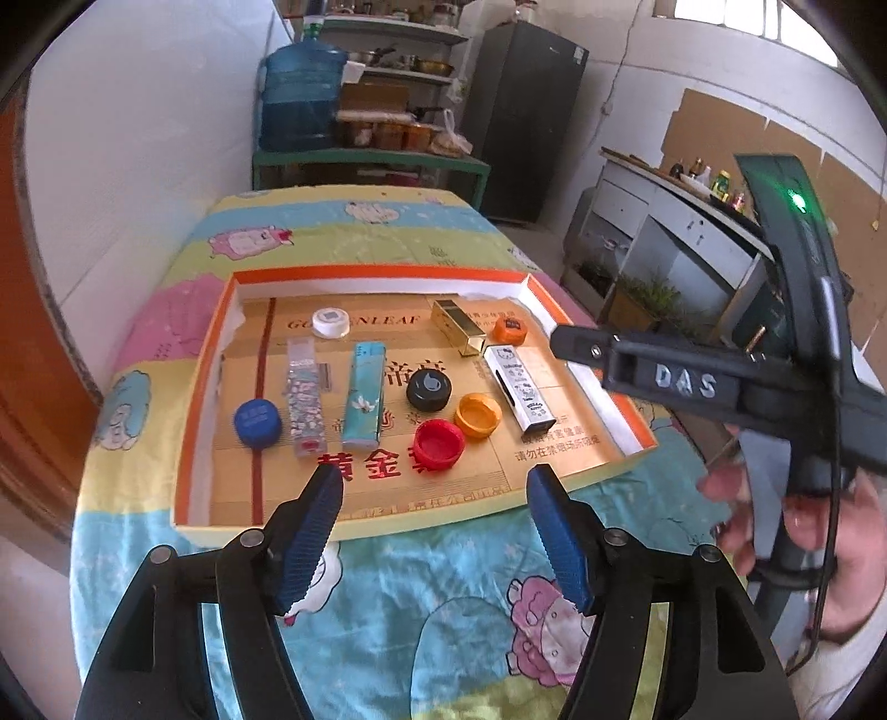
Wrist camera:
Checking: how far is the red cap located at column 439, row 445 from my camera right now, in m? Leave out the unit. 0.21
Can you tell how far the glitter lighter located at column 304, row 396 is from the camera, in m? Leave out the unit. 0.19
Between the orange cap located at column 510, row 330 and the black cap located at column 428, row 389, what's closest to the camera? black cap
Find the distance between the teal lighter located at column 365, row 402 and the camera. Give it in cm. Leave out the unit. 21
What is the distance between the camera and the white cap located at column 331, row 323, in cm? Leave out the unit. 25
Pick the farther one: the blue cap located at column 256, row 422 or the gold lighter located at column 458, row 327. gold lighter
